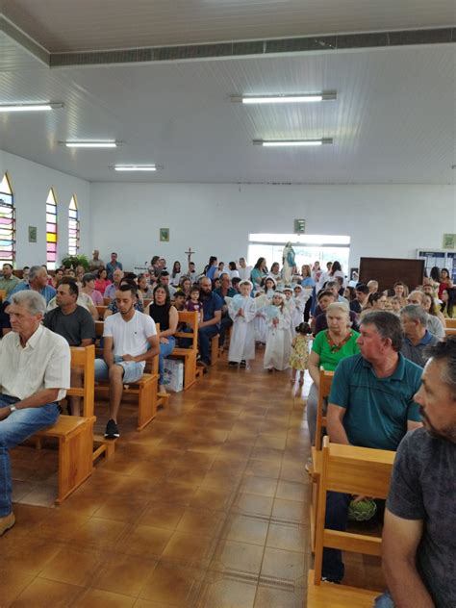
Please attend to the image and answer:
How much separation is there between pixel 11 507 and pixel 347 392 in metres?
2.05

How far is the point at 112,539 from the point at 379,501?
1.49 m

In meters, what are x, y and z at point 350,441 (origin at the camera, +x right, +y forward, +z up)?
(0.64, 2.29, -0.72)

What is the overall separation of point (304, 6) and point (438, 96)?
3.18 meters

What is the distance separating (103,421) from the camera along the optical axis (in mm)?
4148

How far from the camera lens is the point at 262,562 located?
2.32m

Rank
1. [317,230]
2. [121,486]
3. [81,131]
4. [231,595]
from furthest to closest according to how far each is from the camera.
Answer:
[317,230] > [81,131] > [121,486] > [231,595]

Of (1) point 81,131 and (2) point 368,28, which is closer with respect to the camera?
(2) point 368,28

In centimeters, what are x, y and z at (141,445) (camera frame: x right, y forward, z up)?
(-73, 369, -120)

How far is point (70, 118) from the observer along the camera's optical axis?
8680mm

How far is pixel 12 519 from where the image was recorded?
2520 millimetres

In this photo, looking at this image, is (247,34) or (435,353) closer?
(435,353)

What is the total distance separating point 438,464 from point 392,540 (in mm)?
271

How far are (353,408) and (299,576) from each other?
90cm

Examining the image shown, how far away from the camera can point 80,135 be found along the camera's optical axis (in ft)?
32.6

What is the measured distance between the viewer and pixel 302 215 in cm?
1431

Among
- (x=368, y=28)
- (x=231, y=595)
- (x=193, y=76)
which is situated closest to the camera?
(x=231, y=595)

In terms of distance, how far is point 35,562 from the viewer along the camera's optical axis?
2.24m

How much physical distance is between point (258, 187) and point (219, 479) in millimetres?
12653

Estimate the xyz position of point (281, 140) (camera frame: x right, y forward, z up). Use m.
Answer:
(1.17, 9.50, 3.56)

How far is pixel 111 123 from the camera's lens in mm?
8828

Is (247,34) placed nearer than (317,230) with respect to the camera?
Yes

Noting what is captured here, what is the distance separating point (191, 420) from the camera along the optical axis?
14.2ft
